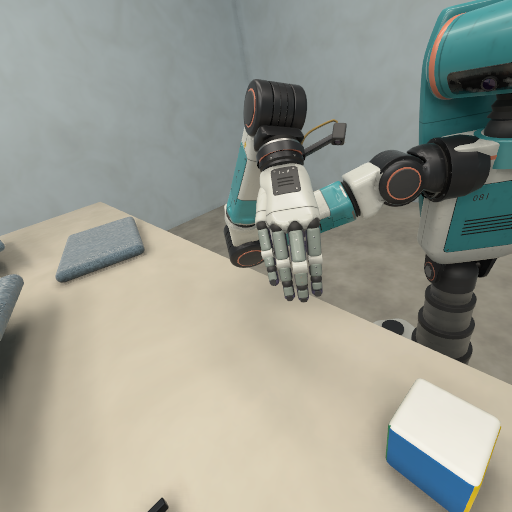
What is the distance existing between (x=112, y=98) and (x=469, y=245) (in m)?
3.482

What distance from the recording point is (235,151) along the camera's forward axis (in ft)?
13.545

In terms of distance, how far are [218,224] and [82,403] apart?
3.112 m

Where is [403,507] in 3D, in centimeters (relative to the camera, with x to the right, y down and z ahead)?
(17.5, 29.8, 32.7)

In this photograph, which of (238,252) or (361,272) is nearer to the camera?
(238,252)

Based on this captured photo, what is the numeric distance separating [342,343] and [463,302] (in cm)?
43.8

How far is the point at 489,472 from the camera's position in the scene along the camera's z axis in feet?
1.116

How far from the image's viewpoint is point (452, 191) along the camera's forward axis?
0.536 metres

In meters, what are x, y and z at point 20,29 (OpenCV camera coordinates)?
(-2.024, -1.946, 2.375)

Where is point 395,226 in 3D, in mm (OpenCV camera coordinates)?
(1341, -283, 2656)

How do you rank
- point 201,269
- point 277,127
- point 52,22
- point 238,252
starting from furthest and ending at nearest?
point 52,22
point 201,269
point 238,252
point 277,127

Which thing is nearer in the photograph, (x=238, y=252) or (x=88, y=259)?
(x=238, y=252)

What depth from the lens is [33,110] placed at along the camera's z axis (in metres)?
2.559

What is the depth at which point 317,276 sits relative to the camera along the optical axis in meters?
0.329

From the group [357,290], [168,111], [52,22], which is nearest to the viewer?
[357,290]

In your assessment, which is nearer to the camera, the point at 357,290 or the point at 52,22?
the point at 357,290

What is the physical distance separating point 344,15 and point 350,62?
403 mm

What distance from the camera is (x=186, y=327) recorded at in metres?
0.676

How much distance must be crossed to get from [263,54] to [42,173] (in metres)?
2.977

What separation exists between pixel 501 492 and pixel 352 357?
9.33 inches

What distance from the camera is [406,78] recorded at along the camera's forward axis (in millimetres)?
2589

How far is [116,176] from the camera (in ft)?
10.360

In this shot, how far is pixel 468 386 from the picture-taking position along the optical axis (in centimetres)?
43.2
